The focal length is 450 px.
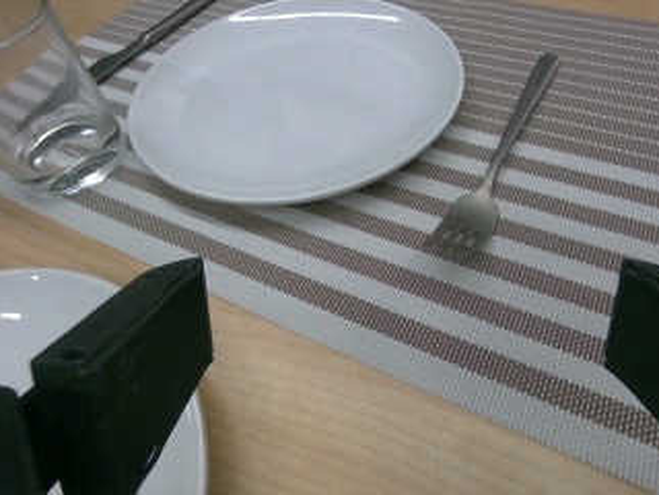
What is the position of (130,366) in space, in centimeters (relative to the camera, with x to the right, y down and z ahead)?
(-2.9, 1.7, 6.7)

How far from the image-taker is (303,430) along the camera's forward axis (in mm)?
169

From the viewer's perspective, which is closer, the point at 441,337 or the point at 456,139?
the point at 441,337

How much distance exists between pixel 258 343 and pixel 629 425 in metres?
0.146

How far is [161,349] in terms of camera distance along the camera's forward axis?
0.245 feet

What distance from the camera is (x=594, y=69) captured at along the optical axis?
0.875 ft

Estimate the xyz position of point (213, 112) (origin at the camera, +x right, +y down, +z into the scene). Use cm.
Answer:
(-7.2, -8.5, 28.8)

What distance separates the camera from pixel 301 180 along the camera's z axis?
0.229 m

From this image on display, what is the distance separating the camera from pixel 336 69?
0.296m

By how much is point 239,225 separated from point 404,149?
93 millimetres

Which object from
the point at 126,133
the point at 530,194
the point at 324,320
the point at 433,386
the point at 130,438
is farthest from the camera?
the point at 126,133

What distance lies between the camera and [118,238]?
0.242m

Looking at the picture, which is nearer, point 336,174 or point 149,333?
point 149,333

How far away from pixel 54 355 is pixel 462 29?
1.082ft

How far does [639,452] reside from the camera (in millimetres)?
145

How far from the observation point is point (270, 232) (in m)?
0.228
